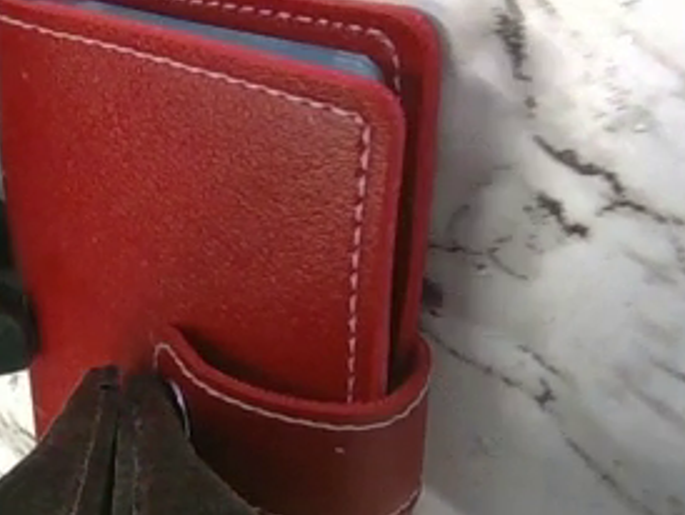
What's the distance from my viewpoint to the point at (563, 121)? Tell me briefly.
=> Around 4.4 inches.
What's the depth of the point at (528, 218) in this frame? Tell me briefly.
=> That's 4.7 inches.
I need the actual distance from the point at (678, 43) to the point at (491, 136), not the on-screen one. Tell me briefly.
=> Approximately 0.9 inches.
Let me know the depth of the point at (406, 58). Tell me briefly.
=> Estimated at 4.5 inches.
